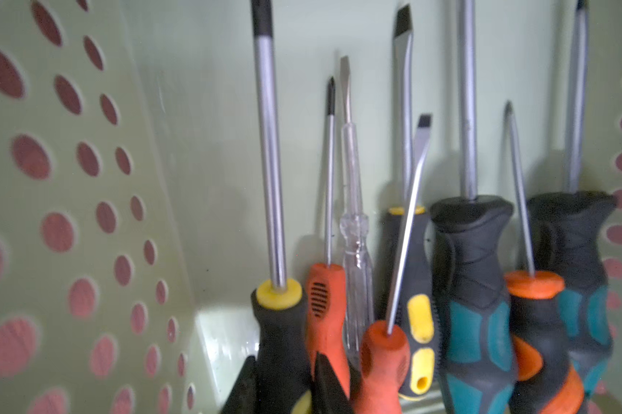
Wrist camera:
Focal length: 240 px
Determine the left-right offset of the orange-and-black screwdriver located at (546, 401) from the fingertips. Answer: right 11.3 centimeters
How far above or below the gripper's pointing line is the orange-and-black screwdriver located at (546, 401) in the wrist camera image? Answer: down 2.6 centimeters
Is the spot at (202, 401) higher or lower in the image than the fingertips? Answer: lower
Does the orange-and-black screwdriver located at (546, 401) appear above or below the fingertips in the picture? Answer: below
